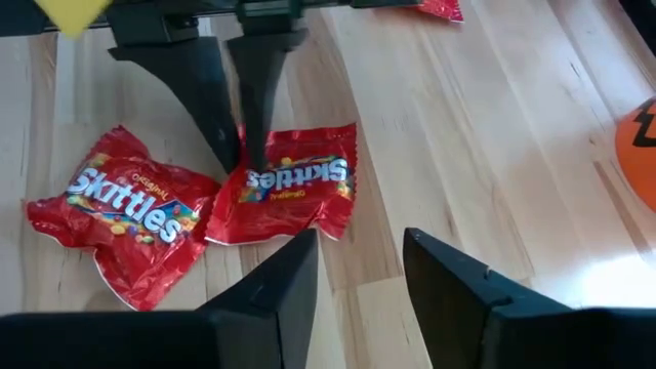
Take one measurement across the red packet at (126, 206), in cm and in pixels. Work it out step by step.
Actual size ≈ 7.2 cm
Endpoints: (79, 168), (194, 261)
Size in the image = sqrt((194 - 79)^2 + (261 - 168)^2) = 148 px
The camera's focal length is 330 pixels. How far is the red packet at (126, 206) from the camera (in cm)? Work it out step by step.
Distance from the camera = focal length * actual size / size in the image = 330 * 7.2 / 148 = 16.1 cm
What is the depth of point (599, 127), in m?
0.267
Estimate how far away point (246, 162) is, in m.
0.185
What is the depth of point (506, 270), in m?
0.203
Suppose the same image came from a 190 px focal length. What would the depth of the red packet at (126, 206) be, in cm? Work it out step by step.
Distance from the camera = focal length * actual size / size in the image = 190 * 7.2 / 148 = 9.2 cm
